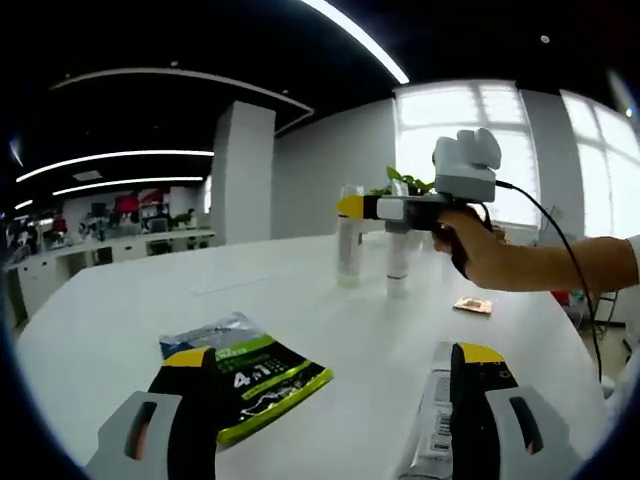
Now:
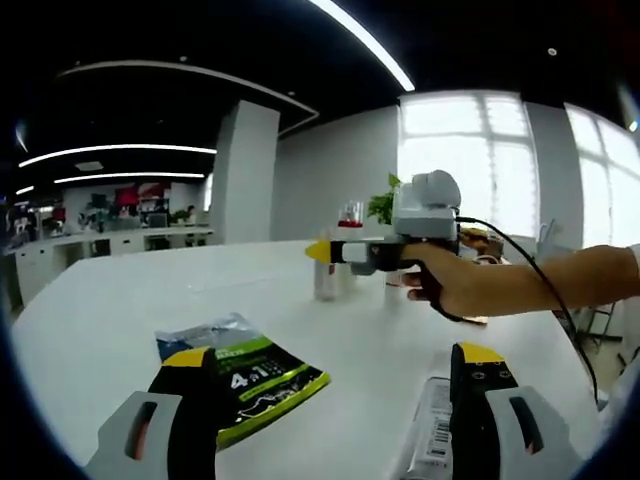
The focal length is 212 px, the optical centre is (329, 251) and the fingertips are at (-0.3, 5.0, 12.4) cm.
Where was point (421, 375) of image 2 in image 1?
[425, 367]
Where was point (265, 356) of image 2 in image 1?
[268, 354]
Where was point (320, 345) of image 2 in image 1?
[324, 343]
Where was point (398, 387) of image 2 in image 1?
[403, 381]
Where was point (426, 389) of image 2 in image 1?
[430, 381]
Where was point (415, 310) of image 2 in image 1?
[421, 303]
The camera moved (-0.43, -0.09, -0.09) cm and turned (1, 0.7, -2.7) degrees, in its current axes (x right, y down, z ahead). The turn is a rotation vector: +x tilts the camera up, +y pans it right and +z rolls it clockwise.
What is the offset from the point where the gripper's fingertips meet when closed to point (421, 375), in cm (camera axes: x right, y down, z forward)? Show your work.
In image 1: (425, 367)
Lens distortion: too large to triangulate
Estimated depth ≈ 15.5 cm
Right of the camera ≈ 8.3 cm
Down from the camera ≈ 11.3 cm
From the fingertips = (right, down, depth) − fingertips = (8.3, 11.3, 15.5) − (-0.3, 5.0, 12.4) = (8.6, 6.3, 3.1) cm
Between the fingers? no
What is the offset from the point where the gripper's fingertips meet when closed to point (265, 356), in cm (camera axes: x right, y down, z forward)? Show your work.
In image 1: (268, 354)
Lens distortion: too large to triangulate
Estimated depth ≈ 17.3 cm
Right of the camera ≈ -5.9 cm
Down from the camera ≈ 9.8 cm
From the fingertips = (right, down, depth) − fingertips = (-5.9, 9.8, 17.3) − (-0.3, 5.0, 12.4) = (-5.6, 4.8, 4.9) cm
Between the fingers? no
